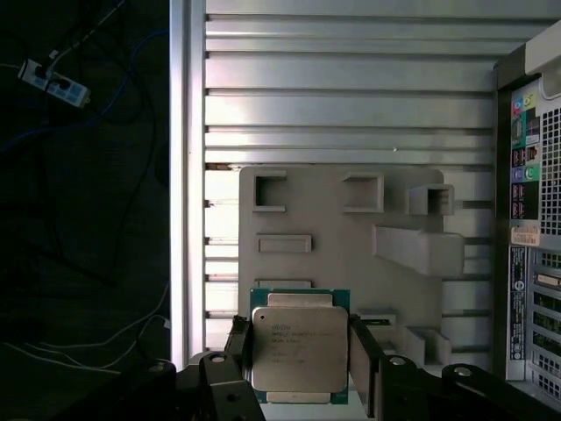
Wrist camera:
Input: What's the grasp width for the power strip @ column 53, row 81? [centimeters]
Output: 7.4 centimeters
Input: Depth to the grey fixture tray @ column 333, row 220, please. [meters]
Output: 0.362 meters
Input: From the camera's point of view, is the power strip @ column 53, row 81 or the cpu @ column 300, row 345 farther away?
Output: the power strip
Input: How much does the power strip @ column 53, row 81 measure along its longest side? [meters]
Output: 0.241 meters
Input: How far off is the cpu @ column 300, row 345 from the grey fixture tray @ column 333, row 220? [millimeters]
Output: 225 millimeters
